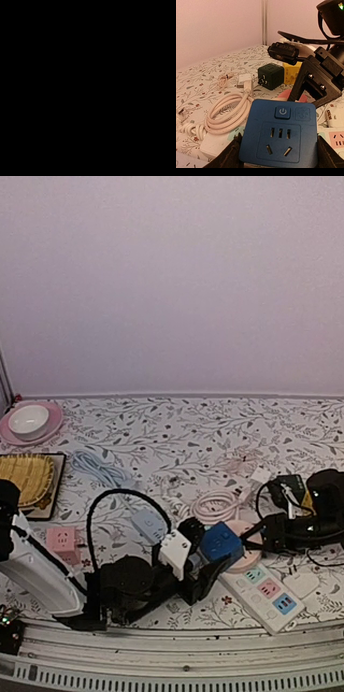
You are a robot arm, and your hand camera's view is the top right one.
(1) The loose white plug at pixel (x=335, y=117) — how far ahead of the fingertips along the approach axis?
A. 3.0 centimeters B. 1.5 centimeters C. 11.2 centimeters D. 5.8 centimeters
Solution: C
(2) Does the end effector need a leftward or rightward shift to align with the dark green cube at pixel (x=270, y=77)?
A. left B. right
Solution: A
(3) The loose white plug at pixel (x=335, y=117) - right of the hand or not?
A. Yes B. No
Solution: A
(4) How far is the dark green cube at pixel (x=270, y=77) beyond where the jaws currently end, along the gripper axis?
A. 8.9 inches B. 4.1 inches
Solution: A
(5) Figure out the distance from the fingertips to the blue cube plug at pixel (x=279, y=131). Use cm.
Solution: 1.7 centimeters
